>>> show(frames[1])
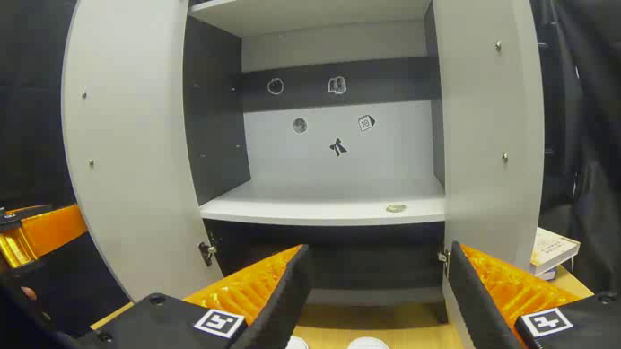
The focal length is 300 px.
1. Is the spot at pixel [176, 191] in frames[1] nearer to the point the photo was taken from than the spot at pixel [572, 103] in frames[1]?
yes
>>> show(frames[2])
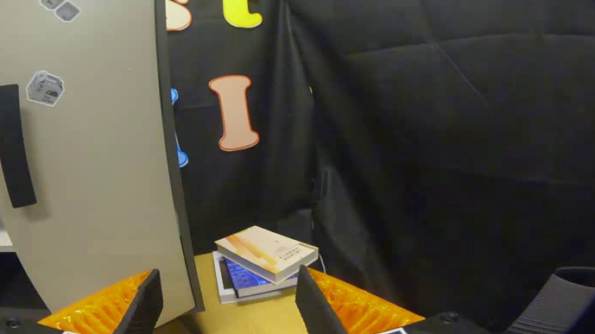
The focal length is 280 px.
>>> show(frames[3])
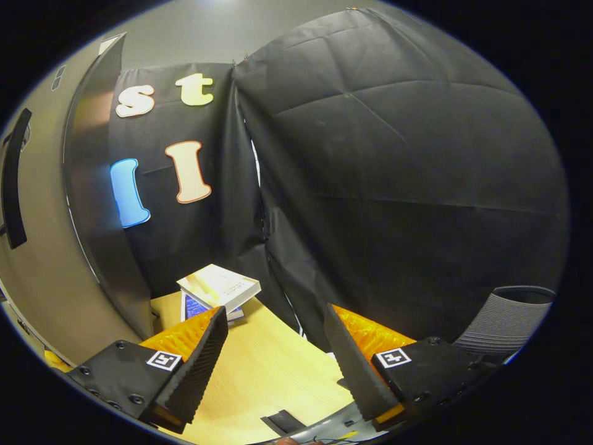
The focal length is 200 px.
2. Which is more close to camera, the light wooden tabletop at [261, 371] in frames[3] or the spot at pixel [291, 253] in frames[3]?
the light wooden tabletop at [261, 371] in frames[3]
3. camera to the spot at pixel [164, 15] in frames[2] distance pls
12.4 in
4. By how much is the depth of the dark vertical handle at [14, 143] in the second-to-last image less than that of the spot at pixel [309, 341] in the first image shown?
12.5 in
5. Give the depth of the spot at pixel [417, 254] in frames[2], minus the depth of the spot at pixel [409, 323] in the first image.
8.9 in
